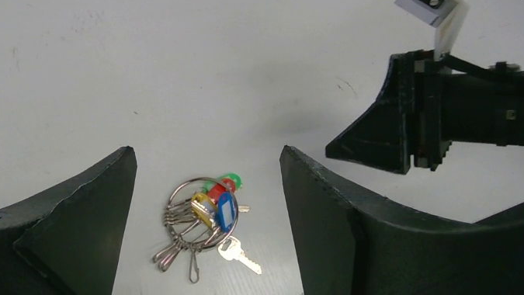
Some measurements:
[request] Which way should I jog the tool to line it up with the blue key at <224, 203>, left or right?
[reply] right
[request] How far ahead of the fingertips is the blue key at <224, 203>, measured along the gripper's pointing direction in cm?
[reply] 8.9 centimeters
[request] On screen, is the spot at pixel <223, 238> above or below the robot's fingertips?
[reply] below
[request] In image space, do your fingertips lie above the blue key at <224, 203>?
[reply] yes
